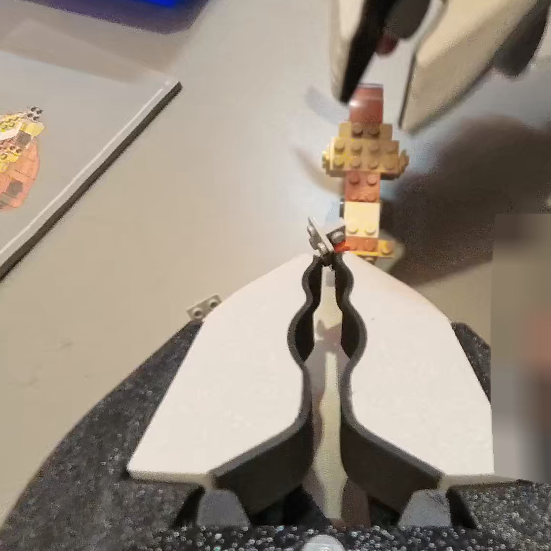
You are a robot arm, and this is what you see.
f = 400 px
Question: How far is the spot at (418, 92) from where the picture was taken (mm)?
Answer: 120

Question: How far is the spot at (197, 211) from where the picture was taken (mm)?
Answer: 228

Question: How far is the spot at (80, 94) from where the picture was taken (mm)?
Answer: 272

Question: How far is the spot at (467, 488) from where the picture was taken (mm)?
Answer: 57

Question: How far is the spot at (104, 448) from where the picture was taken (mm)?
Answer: 70

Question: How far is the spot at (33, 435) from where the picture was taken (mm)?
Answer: 184

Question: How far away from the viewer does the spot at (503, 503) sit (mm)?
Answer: 53

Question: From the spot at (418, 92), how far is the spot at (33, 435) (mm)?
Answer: 203

